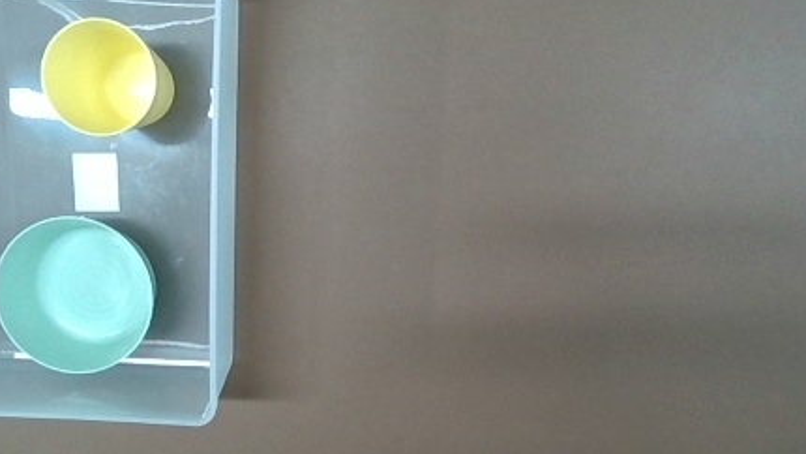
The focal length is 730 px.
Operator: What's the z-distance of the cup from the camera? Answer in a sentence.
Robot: The cup sits about 0.553 m away.
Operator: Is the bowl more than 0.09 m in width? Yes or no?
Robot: yes
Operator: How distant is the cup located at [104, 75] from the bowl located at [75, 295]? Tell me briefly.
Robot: ~0.175 m
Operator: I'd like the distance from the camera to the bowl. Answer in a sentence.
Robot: Its depth is about 0.584 m.
